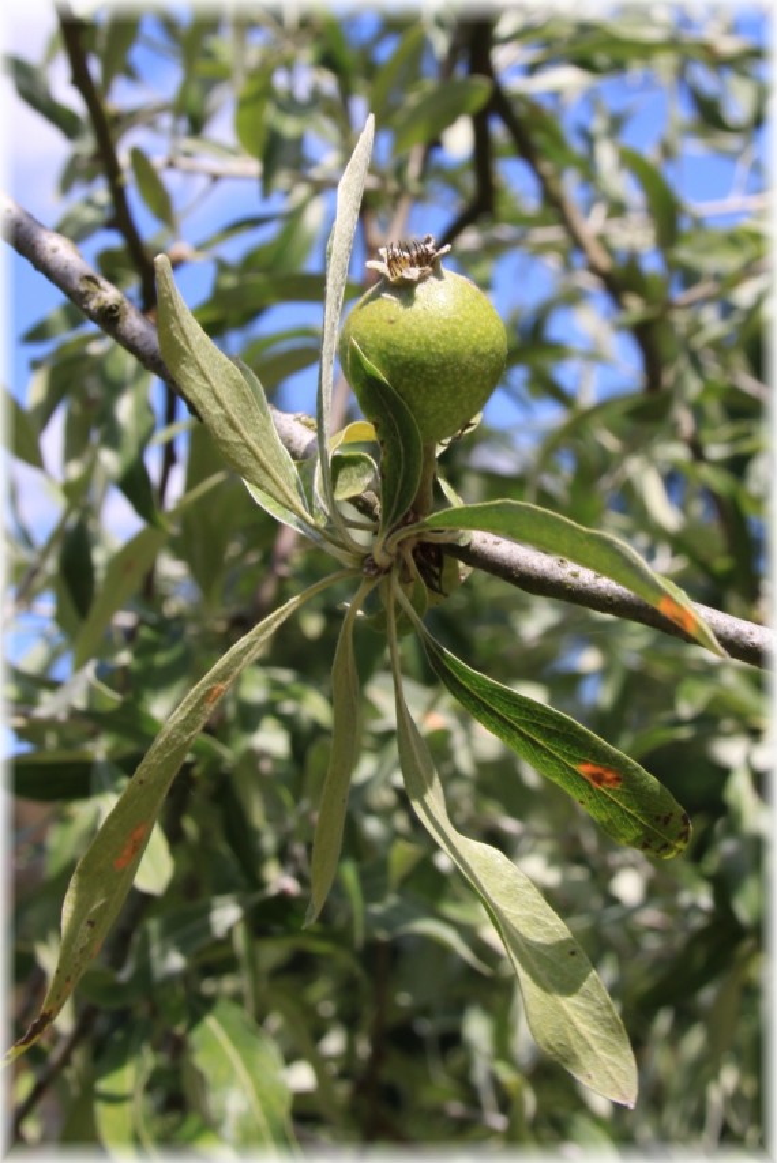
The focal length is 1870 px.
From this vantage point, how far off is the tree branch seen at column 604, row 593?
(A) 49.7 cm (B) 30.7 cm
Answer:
(B) 30.7 cm
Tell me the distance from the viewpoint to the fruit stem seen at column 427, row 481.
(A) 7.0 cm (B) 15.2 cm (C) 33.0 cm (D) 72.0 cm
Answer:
(C) 33.0 cm
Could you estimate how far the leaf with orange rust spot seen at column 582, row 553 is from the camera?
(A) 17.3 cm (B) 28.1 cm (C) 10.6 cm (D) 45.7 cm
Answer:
(B) 28.1 cm
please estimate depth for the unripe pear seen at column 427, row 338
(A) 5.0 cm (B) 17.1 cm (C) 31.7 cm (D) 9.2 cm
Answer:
(C) 31.7 cm
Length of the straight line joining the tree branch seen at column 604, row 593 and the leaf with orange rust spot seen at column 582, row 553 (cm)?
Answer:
2.7 cm
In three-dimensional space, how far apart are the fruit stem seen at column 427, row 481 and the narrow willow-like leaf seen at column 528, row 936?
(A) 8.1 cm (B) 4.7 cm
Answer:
(A) 8.1 cm
